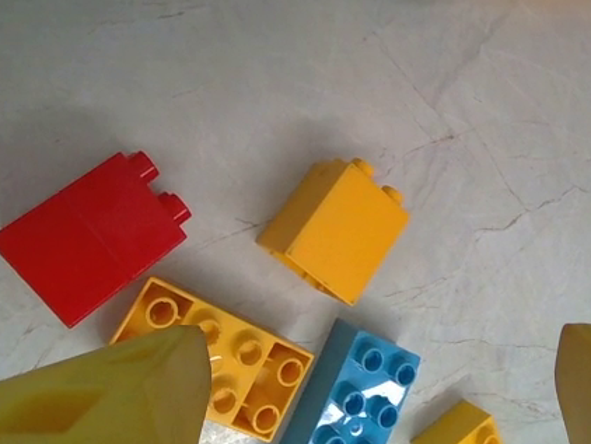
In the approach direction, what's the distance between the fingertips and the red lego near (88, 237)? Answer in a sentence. The forward distance from the fingertips along the gripper's pointing direction to the red lego near (88, 237) is 2 in.
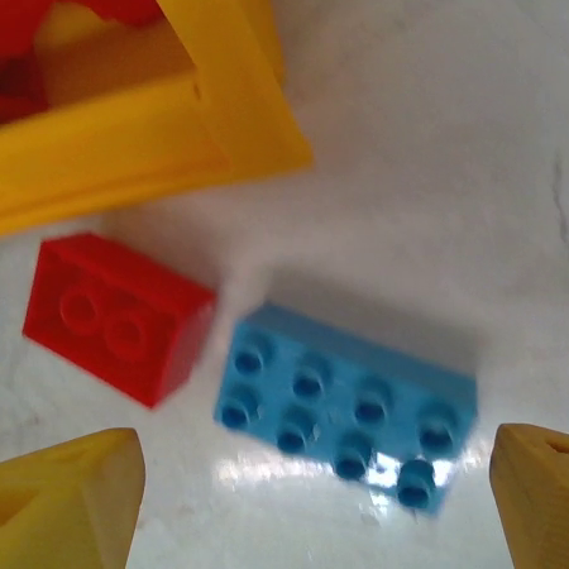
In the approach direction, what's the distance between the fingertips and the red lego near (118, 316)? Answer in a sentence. The forward distance from the fingertips along the gripper's pointing direction to the red lego near (118, 316) is 2 in.
